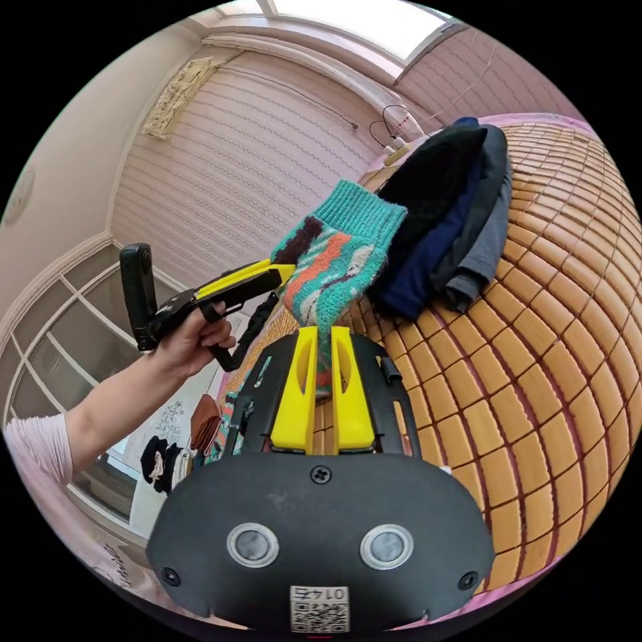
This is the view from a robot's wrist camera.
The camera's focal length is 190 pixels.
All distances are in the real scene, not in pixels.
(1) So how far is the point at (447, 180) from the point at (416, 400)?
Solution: 283 mm
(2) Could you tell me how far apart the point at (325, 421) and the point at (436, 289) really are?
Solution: 221 mm
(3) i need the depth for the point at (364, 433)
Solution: 61 mm
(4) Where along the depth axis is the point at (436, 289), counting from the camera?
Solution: 184 mm
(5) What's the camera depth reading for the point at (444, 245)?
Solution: 178 mm
